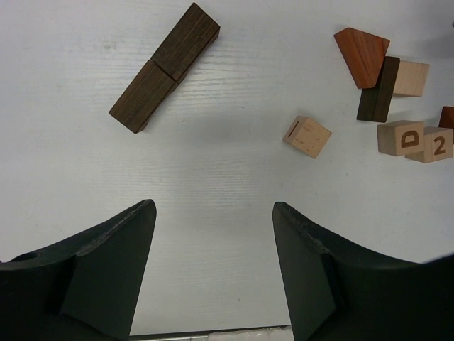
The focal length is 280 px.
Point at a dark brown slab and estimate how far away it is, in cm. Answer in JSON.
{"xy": [378, 89], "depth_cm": 25.5}
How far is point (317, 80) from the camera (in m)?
0.276
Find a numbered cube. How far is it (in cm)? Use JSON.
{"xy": [439, 144], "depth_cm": 27.1}
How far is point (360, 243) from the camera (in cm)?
32.5
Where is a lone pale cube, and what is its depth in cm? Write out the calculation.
Location: (307, 136)
Edges: (291, 125), (323, 146)
Size in pixels = sqrt((323 - 291)**2 + (146 - 125)**2) = 38 px
Real size ~ 3.7 cm
Depth = focal length * real size / size in pixels = 280 * 3.7 / 38 = 27.3 cm
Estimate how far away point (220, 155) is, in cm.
28.7
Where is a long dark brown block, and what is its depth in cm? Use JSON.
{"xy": [164, 67], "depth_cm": 23.5}
